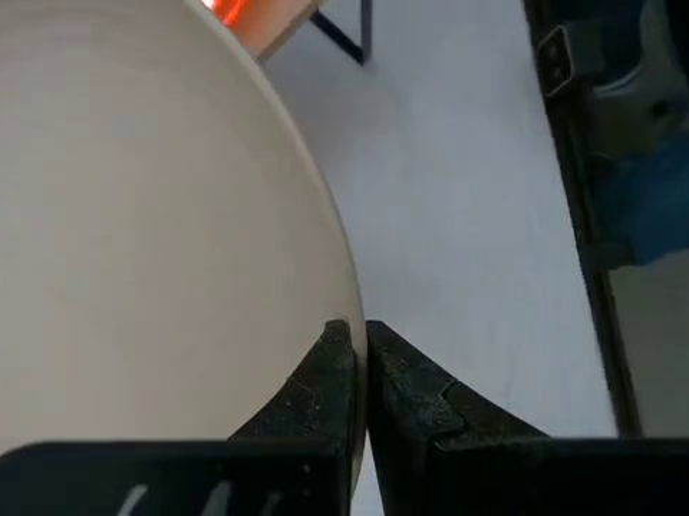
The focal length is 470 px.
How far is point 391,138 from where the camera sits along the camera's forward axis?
0.398m

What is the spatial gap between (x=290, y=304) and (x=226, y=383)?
3.4 cm

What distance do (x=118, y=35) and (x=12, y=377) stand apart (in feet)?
0.390

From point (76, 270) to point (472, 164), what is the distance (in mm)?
328

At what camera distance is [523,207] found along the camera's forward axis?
1.287 feet

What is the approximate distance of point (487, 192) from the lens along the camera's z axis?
393 mm

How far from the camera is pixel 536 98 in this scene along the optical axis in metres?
0.395

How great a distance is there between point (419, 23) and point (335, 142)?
0.124 m

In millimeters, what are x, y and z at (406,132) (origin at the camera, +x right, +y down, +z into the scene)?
(52, -106, 397)

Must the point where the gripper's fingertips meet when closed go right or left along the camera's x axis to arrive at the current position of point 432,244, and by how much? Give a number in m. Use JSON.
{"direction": "right", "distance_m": 0.068}

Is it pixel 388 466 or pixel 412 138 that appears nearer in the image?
pixel 388 466

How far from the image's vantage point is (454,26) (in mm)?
399

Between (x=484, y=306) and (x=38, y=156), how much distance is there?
0.337 meters

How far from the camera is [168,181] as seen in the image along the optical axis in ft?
0.408

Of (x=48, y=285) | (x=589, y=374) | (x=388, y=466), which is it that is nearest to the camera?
(x=388, y=466)

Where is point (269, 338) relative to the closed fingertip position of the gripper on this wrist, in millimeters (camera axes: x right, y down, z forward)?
(-25, 2, 14)

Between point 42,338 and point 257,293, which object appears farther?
point 42,338

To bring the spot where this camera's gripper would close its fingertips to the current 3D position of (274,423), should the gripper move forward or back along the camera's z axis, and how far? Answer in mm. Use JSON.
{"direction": "back", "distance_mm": 50}

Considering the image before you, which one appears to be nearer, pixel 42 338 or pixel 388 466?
pixel 388 466

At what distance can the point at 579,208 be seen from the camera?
15.47 inches

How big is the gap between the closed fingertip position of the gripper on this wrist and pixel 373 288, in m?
0.284

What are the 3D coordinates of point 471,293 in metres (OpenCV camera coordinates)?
(0.105, 0.029, 0.391)

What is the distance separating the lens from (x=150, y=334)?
13.8cm

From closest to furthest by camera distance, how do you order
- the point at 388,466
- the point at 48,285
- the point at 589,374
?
the point at 388,466
the point at 48,285
the point at 589,374

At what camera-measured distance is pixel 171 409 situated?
139 mm

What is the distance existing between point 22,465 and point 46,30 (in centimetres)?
13.0

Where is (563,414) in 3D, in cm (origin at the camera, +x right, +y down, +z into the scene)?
(17.9, 12.9, 38.7)
